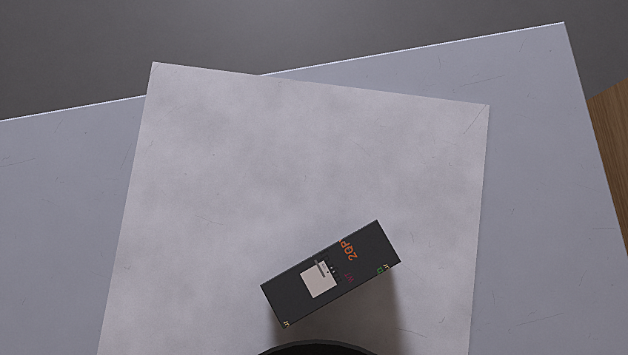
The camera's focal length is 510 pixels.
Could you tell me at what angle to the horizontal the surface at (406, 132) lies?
around 0°

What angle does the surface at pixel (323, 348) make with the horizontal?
around 62°

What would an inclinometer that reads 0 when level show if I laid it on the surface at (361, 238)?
around 0°

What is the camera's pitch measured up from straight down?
around 8°

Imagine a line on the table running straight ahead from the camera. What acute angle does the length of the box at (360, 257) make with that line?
around 61°

